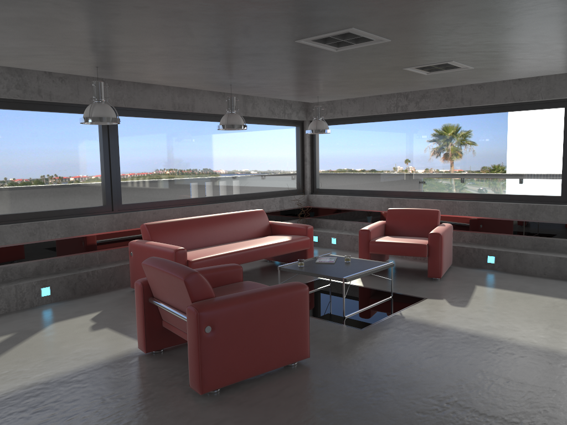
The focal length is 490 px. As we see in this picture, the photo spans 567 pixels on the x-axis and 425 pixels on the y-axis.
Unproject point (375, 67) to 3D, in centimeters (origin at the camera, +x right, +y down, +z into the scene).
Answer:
(98, -155, 526)

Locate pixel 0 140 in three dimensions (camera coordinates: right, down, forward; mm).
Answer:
(-3388, -858, 5875)

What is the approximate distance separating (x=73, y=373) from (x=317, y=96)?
5247 mm

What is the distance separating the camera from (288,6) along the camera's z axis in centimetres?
312

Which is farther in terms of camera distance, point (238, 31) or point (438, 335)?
point (438, 335)

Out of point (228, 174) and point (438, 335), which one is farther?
point (228, 174)

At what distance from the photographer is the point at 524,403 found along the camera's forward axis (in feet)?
10.9

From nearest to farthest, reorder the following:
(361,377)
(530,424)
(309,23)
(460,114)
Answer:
1. (530,424)
2. (309,23)
3. (361,377)
4. (460,114)

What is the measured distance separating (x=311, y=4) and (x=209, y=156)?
5393 mm

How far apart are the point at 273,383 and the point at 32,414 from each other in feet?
5.45

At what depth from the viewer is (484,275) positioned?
6.95 m

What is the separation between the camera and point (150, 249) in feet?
19.8

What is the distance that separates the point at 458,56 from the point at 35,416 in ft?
15.2

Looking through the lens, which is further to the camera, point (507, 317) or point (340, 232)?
point (340, 232)

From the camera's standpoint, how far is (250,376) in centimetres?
369

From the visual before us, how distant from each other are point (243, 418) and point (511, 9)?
323 cm

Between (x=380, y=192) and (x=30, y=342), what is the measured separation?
627cm

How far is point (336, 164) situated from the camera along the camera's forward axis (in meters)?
9.70

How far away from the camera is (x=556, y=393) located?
3467 millimetres

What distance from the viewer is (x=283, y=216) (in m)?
9.50

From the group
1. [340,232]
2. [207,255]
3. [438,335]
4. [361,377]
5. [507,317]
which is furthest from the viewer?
[340,232]

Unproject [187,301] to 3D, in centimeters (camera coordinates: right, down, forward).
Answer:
(-71, 66, 363)

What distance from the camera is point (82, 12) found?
10.3ft
